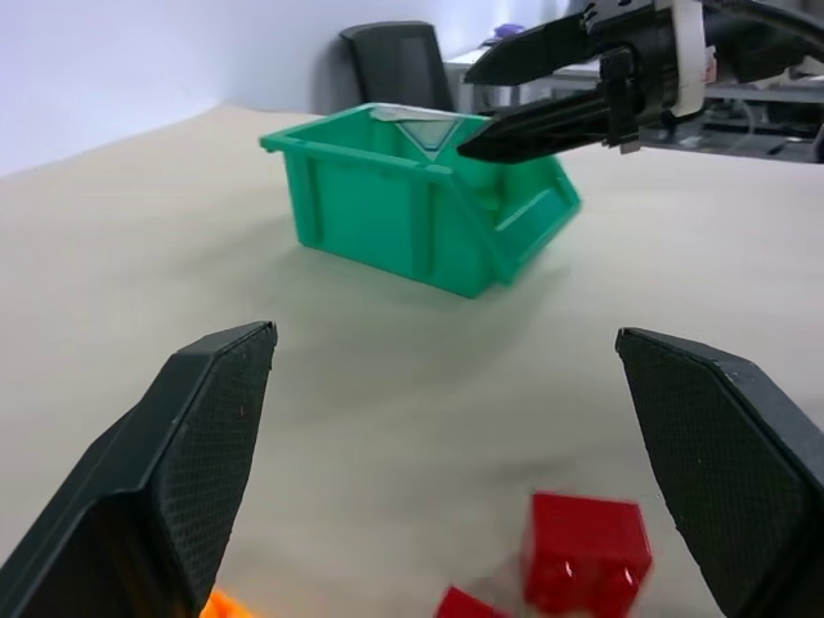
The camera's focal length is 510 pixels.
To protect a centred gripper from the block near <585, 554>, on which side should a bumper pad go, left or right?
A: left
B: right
B: right
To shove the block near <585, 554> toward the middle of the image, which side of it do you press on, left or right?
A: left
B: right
B: right
